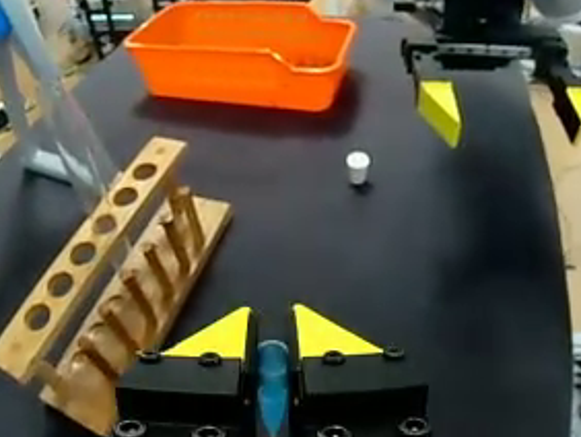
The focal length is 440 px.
Between point (194, 42) and point (441, 46), the more distant from the lens is point (194, 42).
Given point (159, 102) and point (448, 384), the farther one from the lens is point (159, 102).
A straight line from point (252, 46) to point (448, 384) would be 0.53 meters long.
Comparing point (524, 374) and point (252, 46), the more distant object is point (252, 46).
From point (194, 42) to point (524, 374) it is 0.63 meters.
The distance of point (120, 207) from point (441, 46) is about 0.28 meters.
